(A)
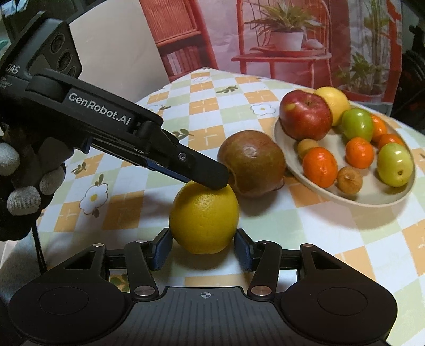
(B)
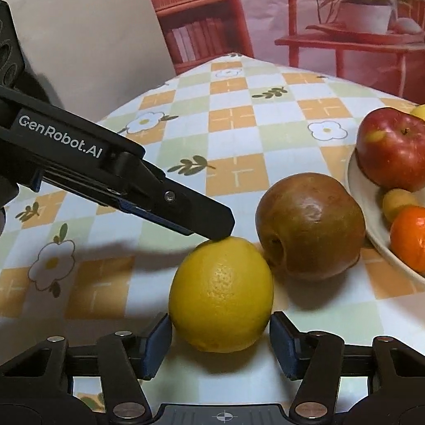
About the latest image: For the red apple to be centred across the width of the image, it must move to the left.
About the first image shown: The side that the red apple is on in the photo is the right.
